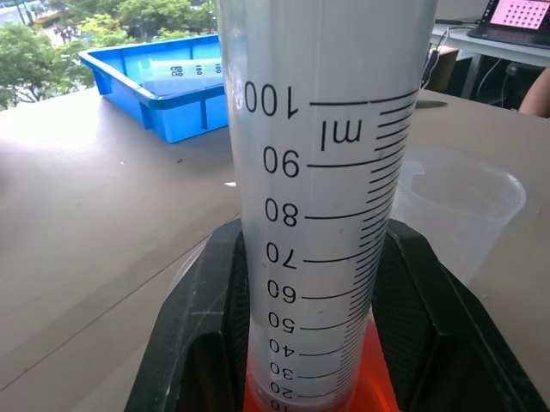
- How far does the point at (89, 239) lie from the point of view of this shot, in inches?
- 9.8 inches.
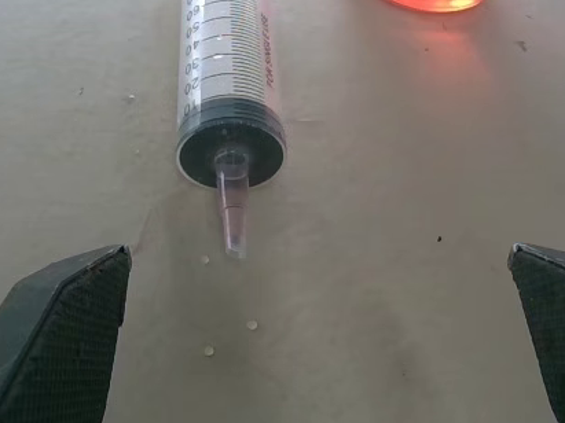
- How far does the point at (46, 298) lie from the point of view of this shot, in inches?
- 2.8 inches.
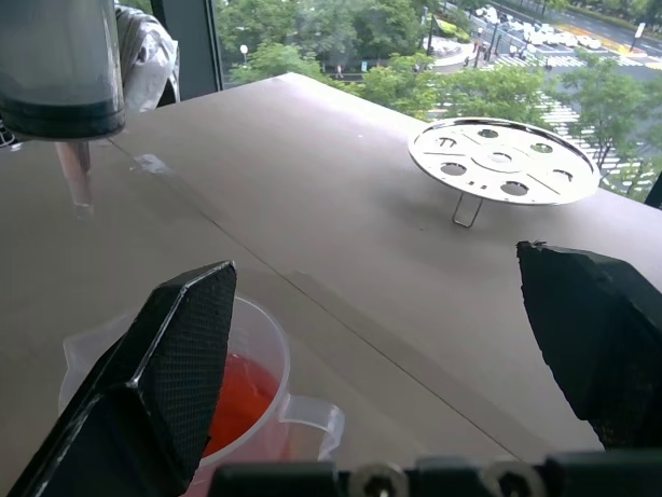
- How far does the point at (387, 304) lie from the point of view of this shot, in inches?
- 15.1 inches.
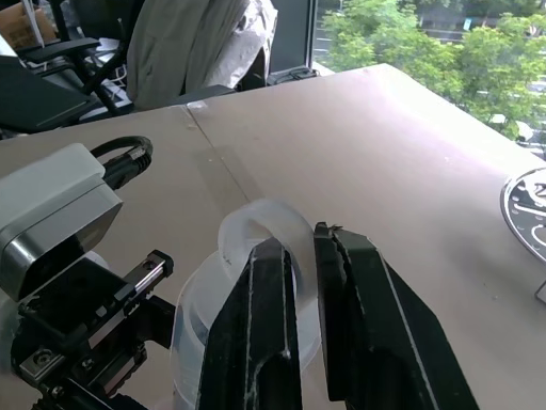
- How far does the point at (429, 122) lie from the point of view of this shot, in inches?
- 27.5 inches.
